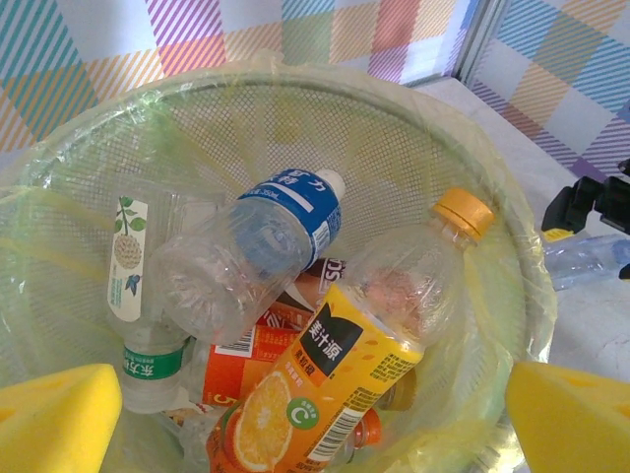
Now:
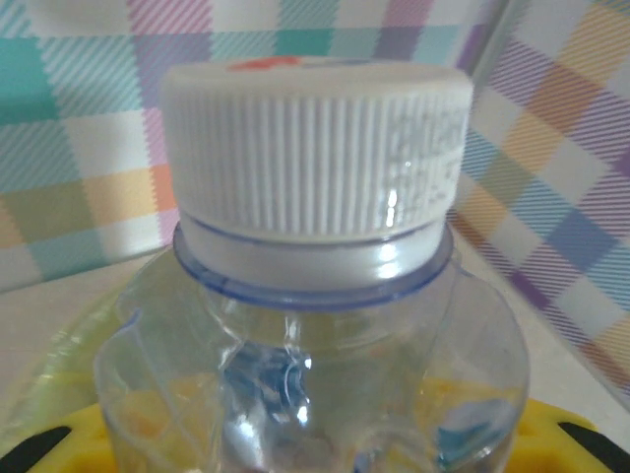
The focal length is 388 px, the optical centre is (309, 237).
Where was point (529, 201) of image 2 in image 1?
[598, 69]
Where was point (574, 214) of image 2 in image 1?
out of view
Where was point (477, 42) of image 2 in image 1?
out of view
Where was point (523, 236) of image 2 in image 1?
[589, 116]
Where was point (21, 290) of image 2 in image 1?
hidden
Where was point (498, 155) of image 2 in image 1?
[559, 18]
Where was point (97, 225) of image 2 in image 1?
hidden
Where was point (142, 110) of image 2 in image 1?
out of view
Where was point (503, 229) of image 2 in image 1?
[564, 111]
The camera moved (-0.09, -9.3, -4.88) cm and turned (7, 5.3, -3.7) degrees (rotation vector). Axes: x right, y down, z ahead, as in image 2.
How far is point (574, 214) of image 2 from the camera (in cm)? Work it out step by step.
Match in image 1: out of view, so can't triangulate
Depth ≈ 67.0 cm
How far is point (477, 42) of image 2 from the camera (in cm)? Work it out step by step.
Match in image 1: out of view, so can't triangulate
Depth ≈ 69.8 cm
